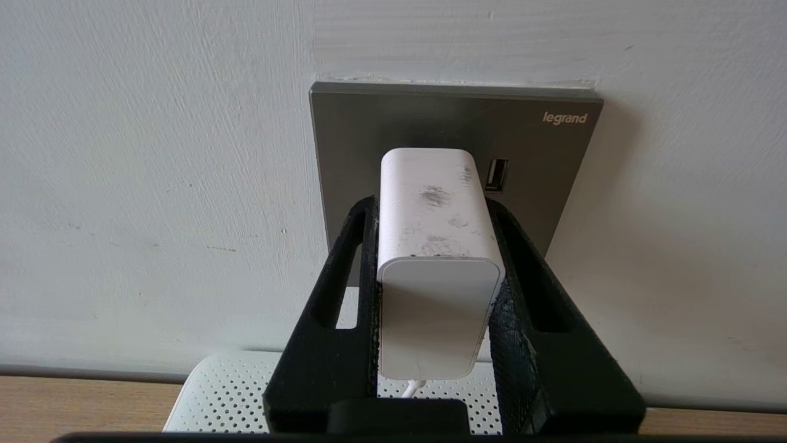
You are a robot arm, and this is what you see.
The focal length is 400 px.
Operator: Is the square dark-grey wall socket located at 523,127 located up or down from the small white cube-shaped adapter located at 441,271, as seen in the picture?
Robot: Up
Operator: Is the small white cube-shaped adapter located at 441,271 under 4.5 centimeters across?
Robot: Yes
Operator: left or right: which way should the square dark-grey wall socket located at 523,127 move to be centred horizontally in the shot?
Robot: Left
